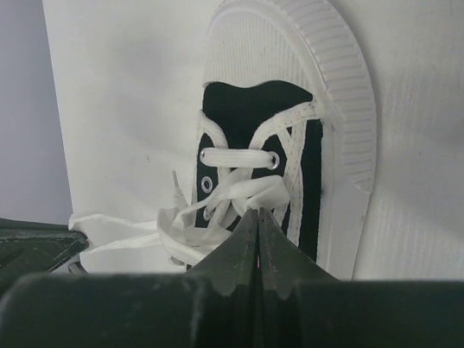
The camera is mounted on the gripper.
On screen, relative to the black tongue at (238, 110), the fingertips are lower.
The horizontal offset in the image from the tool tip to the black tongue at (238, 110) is 0.01 meters left.
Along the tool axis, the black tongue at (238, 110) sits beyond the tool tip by 0.05 meters.
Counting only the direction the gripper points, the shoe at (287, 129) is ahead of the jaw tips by 0.03 meters.
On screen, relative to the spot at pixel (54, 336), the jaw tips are higher.
